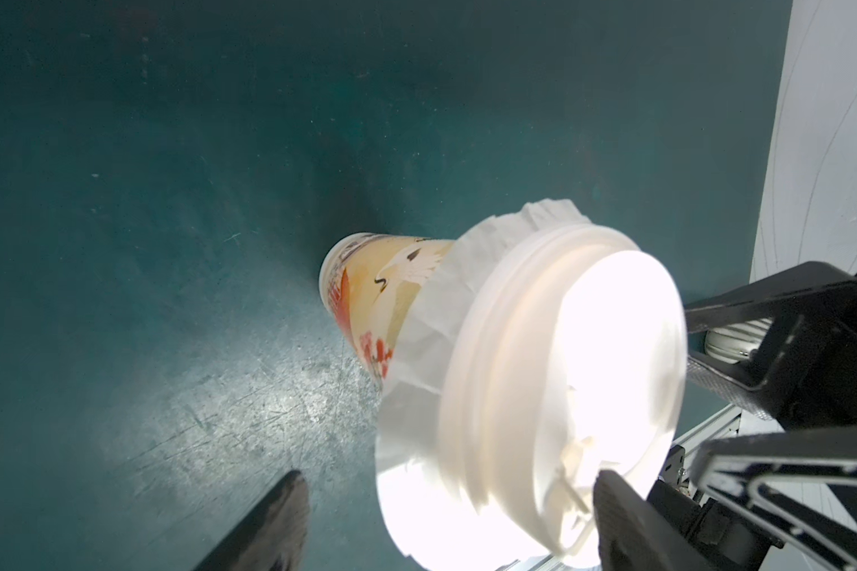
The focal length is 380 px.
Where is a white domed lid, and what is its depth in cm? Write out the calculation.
Location: (558, 379)
Endpoints: (501, 514), (637, 249)
Size in pixels = sqrt((637 - 501)^2 + (514 - 249)^2) = 298 px
Physical size: about 7.4 cm
Depth = focal length * physical size / size in pixels = 380 * 7.4 / 298 = 9.4 cm
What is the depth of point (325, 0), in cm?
20.8
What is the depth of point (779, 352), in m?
0.15
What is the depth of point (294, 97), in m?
0.21
